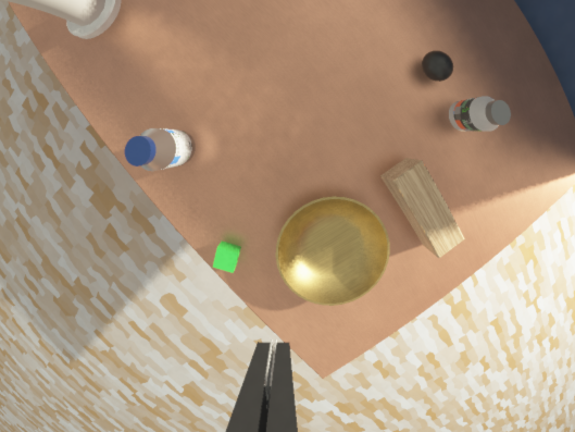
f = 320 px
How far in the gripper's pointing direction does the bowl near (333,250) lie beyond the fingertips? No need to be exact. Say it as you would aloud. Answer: thirty-three centimetres
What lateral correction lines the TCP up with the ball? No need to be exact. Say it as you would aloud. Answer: eighteen centimetres right
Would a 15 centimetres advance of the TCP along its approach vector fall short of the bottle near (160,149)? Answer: yes
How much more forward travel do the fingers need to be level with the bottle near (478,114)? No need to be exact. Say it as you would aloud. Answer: twenty-seven centimetres
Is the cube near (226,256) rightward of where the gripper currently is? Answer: no
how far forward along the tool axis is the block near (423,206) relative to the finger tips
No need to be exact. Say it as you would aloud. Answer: twenty-eight centimetres
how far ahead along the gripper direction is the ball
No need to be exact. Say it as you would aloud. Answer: thirty centimetres
